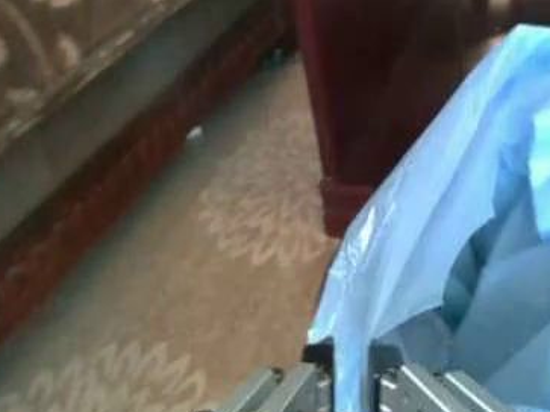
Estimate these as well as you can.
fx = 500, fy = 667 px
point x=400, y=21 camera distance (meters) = 0.98
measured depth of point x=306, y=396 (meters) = 0.15
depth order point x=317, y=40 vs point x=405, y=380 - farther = point x=317, y=40
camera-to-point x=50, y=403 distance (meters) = 0.71
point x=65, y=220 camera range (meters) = 0.77
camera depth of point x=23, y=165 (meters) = 0.72
